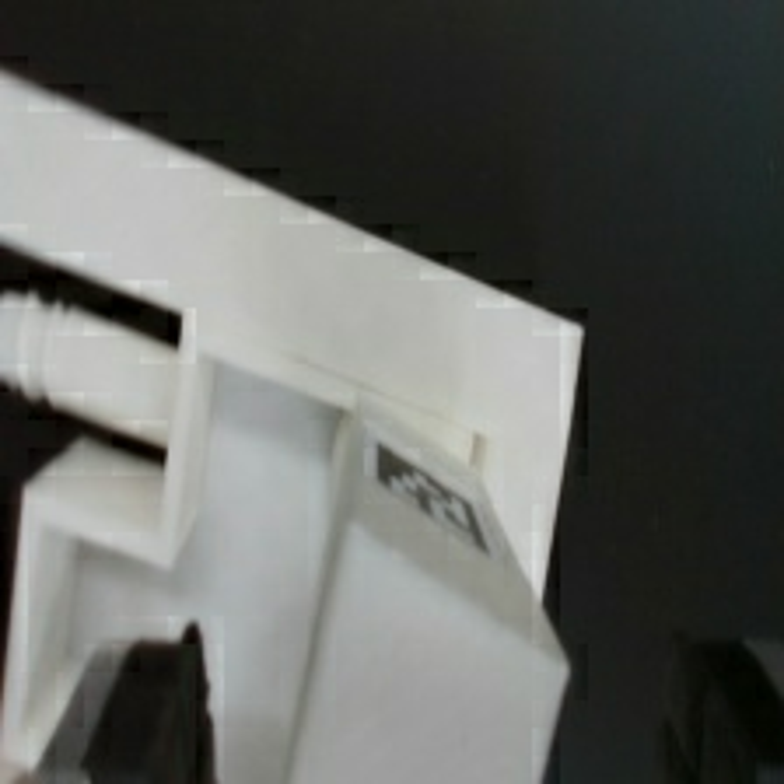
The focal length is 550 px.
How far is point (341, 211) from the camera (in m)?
0.159
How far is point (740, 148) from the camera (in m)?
0.169
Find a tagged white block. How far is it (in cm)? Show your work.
Position in the image: (435, 656)
Edges: (322, 595), (547, 628)
Size in the image = sqrt((547 - 322)^2 + (628 - 595)^2) = 227 px
Real size: about 3.2 cm
Depth = focal length * real size / size in the image = 550 * 3.2 / 227 = 7.8 cm
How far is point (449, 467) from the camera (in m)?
0.125
